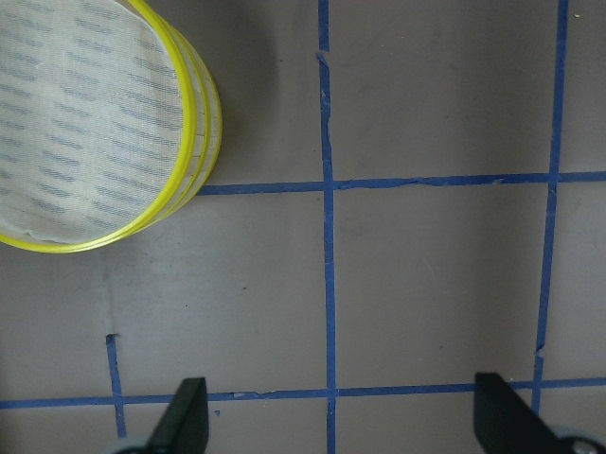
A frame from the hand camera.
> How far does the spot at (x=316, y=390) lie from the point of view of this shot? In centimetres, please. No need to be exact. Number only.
50
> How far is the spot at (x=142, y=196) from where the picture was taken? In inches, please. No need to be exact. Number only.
15
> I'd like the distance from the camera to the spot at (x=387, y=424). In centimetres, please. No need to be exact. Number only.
51
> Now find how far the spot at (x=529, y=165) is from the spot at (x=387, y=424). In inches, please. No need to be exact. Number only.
13
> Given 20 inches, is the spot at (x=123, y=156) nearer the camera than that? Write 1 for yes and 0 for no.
1
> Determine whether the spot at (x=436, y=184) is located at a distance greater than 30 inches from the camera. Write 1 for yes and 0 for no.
0
